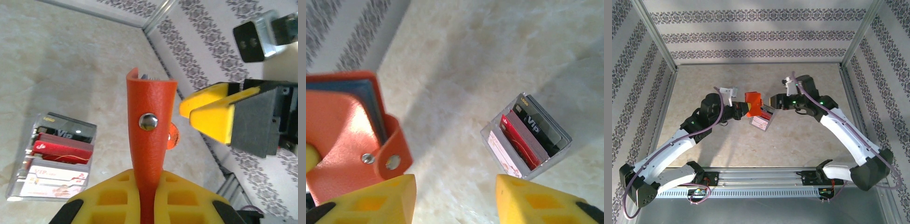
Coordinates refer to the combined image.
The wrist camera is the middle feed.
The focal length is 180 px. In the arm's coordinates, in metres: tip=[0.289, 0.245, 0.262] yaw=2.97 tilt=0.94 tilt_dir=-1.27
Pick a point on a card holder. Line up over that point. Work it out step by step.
Card holder: at (343, 135)
Going straight down, the gripper lands at: (538, 180)
Error right in the image ≈ -0.066 m
Error up in the image ≈ 0.027 m
Image right, in the arm's axes = (cos(yaw), sin(yaw)) = (cos(2.97), sin(2.97)) = (-0.985, 0.171)
Image up, in the arm's axes = (-sin(yaw), cos(yaw)) = (-0.171, -0.985)
Move = error right * image right + error up * image up = -0.066 * (-0.985, 0.171) + 0.027 * (-0.171, -0.985) = (0.060, -0.038) m
Goal = tip + move = (0.289, 0.245) + (0.060, -0.038) = (0.349, 0.207) m
Length of the move = sqrt(0.060^2 + (-0.038)^2) = 0.071 m
Lined up already (within 0.02 m)? 0.071 >= 0.02, so no
